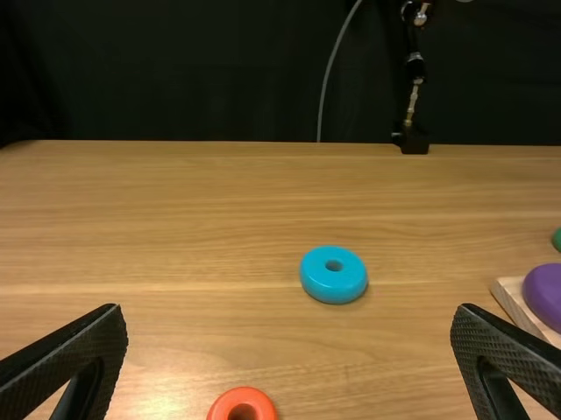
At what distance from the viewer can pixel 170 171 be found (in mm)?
503

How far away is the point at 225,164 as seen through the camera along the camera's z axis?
0.527 m

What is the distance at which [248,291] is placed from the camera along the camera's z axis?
1.008ft

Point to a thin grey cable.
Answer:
(326, 78)

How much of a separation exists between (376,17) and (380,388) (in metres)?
0.578

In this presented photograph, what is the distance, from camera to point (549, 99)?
692 mm

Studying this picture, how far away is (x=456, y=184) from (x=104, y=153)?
545 millimetres

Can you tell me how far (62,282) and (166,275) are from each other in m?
0.091

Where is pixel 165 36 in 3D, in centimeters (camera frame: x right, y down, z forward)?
(-19.9, -29.1, 57.4)

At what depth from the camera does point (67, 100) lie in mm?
620

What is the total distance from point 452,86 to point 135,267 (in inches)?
26.28

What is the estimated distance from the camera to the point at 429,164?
558 mm

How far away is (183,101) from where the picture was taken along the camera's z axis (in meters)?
0.631

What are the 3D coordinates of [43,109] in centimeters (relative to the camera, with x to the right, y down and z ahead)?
(-44.1, -18.1, 62.3)

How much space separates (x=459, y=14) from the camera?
0.617 m

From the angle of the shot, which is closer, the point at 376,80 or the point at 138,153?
the point at 138,153

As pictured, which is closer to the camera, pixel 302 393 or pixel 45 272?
pixel 302 393

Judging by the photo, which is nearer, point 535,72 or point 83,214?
point 83,214
